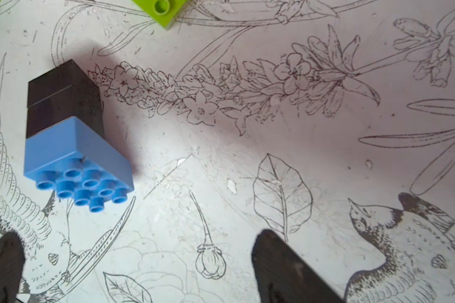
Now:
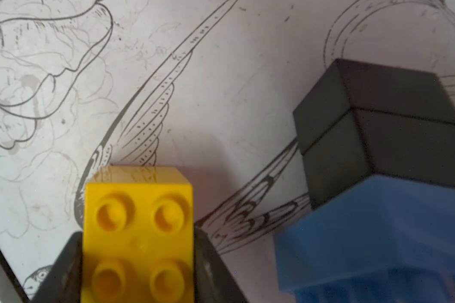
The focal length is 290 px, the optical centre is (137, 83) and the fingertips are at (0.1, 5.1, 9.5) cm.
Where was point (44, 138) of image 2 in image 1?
out of view
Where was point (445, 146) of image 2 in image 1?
[64, 102]
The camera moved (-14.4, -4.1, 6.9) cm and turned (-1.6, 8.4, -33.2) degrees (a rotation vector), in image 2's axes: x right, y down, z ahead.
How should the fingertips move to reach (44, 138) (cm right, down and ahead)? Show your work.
Same point in image 1: out of view, so can't triangulate
Estimated depth ~ 13.0 cm
Right of the camera ~ -4.2 cm
Down from the camera ~ 2.3 cm
From the fingertips = (right, down, depth) - fingertips = (-4.2, 2.3, 13.0) - (0.1, 5.1, 9.5) = (-4.3, -2.8, 3.5) cm
Would the fingertips close on that exact spot? no
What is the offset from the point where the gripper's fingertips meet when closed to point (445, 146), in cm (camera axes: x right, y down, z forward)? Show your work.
Same point in image 1: (64, 102)
Lens distortion: small
Without the rotation = (64, 102) rotated by (1.6, -8.4, 33.2) degrees = (23, 37)
Shift in x = 23 - 445 = -422 px
Pixels from centre = 23 - 137 = -114 px
Depth = (focal length * move right - pixels from centre * move ahead) / shift = (290 * (-14.4) - (-114) * 6.9) / (-422) = (-4176 - (-786.6)) / (-422) = -3389.4 / (-422) = 8.0 cm
Right of the camera ~ 8.6 cm
Down from the camera ~ 1.6 cm
From the fingertips = (right, down, depth) - fingertips = (8.6, 1.6, 8.0) - (0.1, 5.1, 9.5) = (8.5, -3.5, -1.5) cm
Would the fingertips close on that exact spot? no
